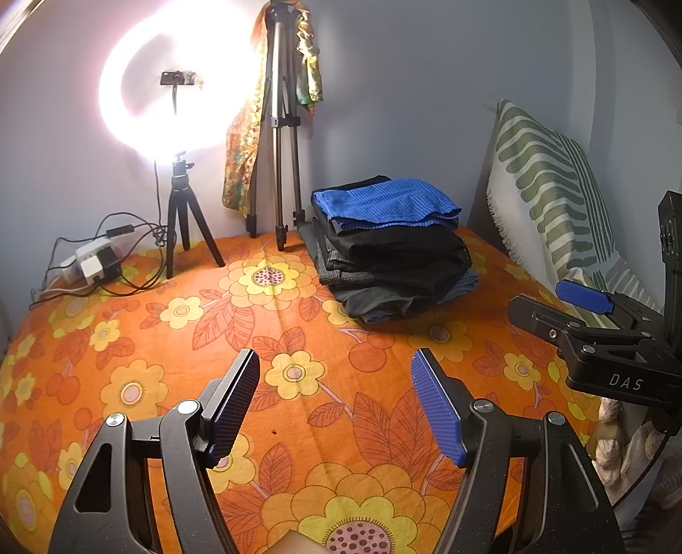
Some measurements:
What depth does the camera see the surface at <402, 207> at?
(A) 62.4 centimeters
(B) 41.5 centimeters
B
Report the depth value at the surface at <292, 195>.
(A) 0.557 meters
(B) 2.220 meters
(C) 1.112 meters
A
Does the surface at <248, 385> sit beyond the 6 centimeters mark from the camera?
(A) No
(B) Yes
B
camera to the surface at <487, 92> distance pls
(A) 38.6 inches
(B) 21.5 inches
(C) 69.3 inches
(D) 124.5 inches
B
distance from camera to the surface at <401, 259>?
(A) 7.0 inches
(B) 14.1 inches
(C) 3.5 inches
B
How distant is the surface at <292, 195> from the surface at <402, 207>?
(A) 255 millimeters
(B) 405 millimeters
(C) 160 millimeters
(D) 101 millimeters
A
